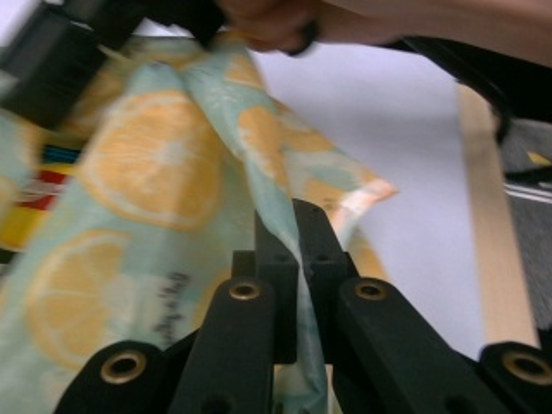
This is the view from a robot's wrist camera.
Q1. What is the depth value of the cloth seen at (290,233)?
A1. 93 millimeters

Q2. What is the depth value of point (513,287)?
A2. 223 millimeters

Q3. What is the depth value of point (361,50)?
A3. 344 millimeters

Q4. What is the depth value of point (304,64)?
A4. 321 millimeters

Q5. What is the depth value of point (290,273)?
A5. 80 millimeters

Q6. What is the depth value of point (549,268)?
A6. 1081 millimeters

